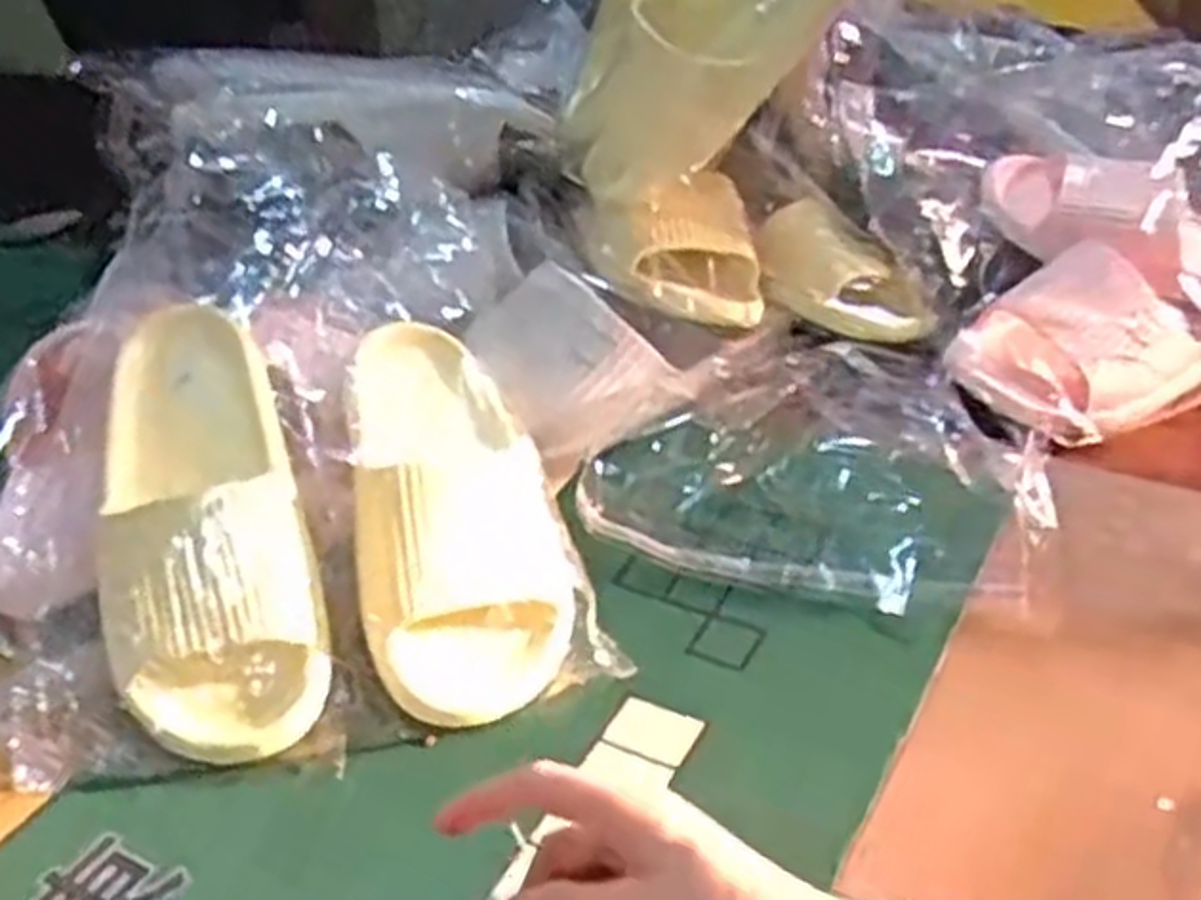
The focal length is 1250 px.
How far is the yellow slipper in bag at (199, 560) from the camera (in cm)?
59.6
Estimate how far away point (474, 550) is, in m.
0.60
